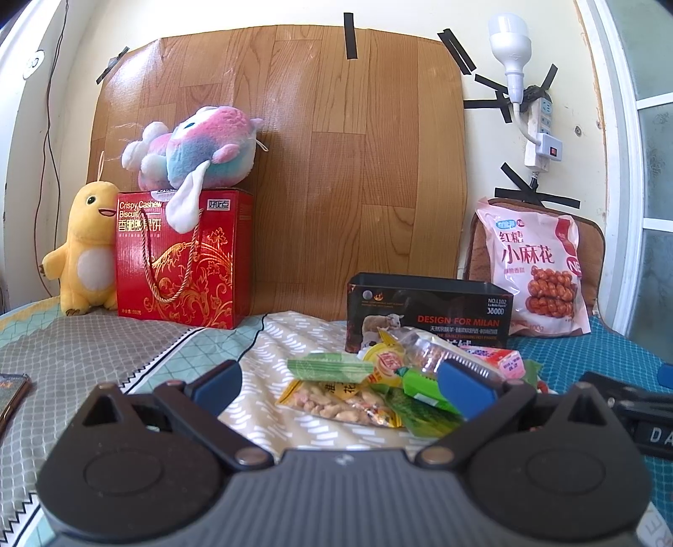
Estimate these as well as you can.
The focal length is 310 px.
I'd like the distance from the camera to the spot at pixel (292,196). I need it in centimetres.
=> 49.6 centimetres
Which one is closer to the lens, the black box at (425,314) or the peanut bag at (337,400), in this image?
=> the peanut bag
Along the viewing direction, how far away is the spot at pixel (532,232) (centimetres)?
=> 45.3 centimetres
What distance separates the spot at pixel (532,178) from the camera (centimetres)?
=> 50.4 centimetres
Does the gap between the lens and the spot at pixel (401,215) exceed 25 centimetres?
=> yes
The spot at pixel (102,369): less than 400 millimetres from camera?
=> yes
